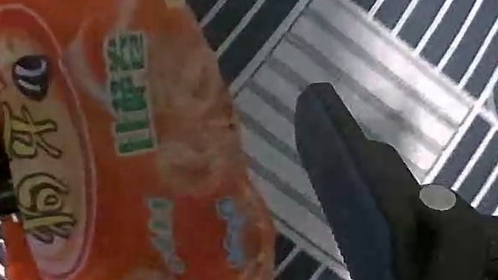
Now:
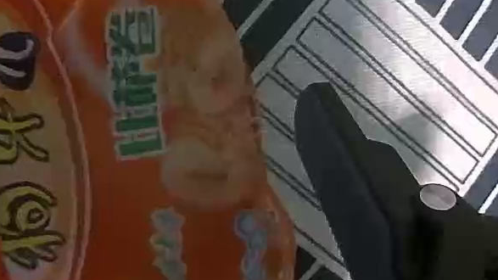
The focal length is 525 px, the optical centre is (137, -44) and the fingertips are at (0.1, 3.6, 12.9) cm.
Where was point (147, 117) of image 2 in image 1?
[140, 120]
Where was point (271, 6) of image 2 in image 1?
[245, 28]
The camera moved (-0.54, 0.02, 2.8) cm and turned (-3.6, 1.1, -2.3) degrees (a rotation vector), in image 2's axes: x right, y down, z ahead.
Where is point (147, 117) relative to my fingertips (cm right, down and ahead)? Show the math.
In image 1: (140, 120)
Lens distortion: small
With the camera's turn undone = (140, 120) rotated by (3.6, -1.1, 2.3) degrees = (124, 84)
Parallax in y = 84 - 117 = -33 px
Pixels from centre = 84 - (-44) = 128 px
Depth = (focal length * move down - pixels from centre * move ahead) / parallax = (525 * 0.02 - 128 * 2.8) / (-33) = (10.5 - 358.4) / (-33) = -347.9 / (-33) = 10.5 cm
Right of the camera = (x - centre x) * depth / focal length = (147 - 137) * 10.5 / 525 = 0.2 cm
Down from the camera = (y - centre y) * depth / focal length = (117 - (-44)) * 10.5 / 525 = 3.2 cm
Offset = (right, down, depth) - fingertips = (0.2, 3.2, 10.5) - (0.1, 3.6, 12.9) = (0.1, -0.4, -2.4) cm
Would the fingertips close on that exact spot? yes
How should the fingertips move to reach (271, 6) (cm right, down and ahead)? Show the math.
In image 1: (245, 28)
Lens distortion: small
With the camera's turn undone = (245, 28) rotated by (3.6, -1.1, 2.3) degrees = (232, -2)
Parallax in x = 232 - 271 = -39 px
Pixels from centre = 232 - 137 = 95 px
Depth = (focal length * move right - pixels from centre * move ahead) / parallax = (525 * (-0.54) - 95 * 2.8) / (-39) = (-283.5 - 266) / (-39) = -549.5 / (-39) = 14.1 cm
Right of the camera = (x - centre x) * depth / focal length = (271 - 137) * 14.1 / 525 = 3.6 cm
Down from the camera = (y - centre y) * depth / focal length = (6 - (-44)) * 14.1 / 525 = 1.3 cm
Offset = (right, down, depth) - fingertips = (3.6, 1.3, 14.1) - (0.1, 3.6, 12.9) = (3.5, -2.3, 1.2) cm
Would the fingertips close on that exact spot? no
